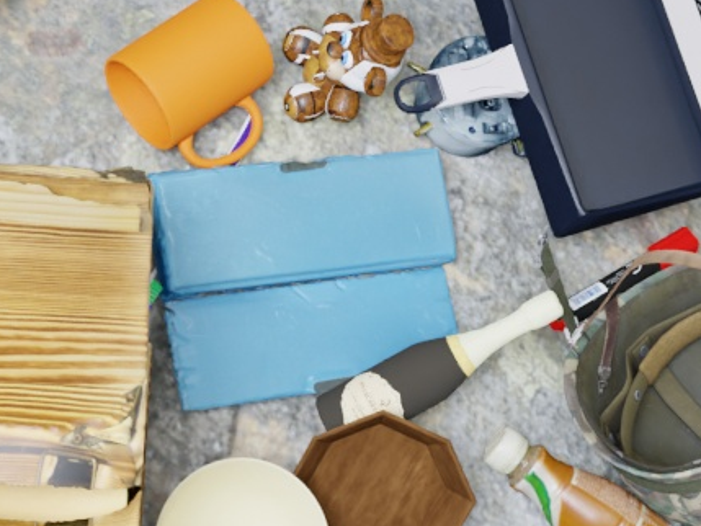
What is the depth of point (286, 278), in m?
1.073
